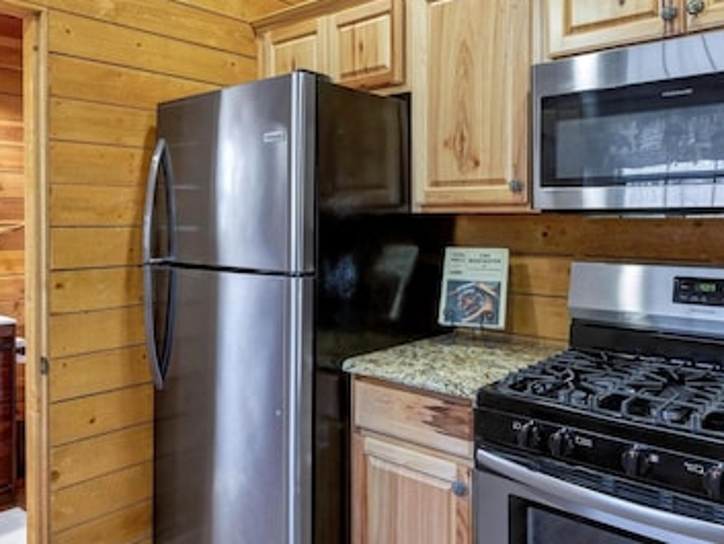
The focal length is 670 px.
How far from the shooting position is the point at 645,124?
1.68m

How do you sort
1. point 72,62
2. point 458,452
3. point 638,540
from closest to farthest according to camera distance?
point 638,540
point 458,452
point 72,62

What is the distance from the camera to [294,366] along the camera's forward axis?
1898mm

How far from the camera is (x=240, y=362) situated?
6.65ft

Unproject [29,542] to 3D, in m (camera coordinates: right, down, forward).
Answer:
(-1.08, 0.87, 2.22)

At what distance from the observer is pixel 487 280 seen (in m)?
2.28

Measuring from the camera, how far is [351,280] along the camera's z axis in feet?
6.62

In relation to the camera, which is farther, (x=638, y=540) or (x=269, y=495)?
(x=269, y=495)

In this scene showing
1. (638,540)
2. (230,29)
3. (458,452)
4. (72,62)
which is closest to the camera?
(638,540)

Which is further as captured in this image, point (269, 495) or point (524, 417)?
point (269, 495)

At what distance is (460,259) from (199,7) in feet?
4.48

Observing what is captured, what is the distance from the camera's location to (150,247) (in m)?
2.25

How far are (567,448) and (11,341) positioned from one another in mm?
2562

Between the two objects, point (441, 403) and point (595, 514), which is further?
point (441, 403)

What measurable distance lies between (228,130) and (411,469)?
1.12 meters

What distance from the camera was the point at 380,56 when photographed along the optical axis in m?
2.21

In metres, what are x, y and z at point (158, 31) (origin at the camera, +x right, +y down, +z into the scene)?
(-0.73, -0.87, 2.37)

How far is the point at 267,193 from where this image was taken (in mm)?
1920

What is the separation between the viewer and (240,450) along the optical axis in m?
2.05

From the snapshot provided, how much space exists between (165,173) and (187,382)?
70 centimetres

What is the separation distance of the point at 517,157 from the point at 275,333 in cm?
86

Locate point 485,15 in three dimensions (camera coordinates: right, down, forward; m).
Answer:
(0.37, -0.77, 1.96)

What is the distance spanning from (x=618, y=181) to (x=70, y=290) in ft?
5.61
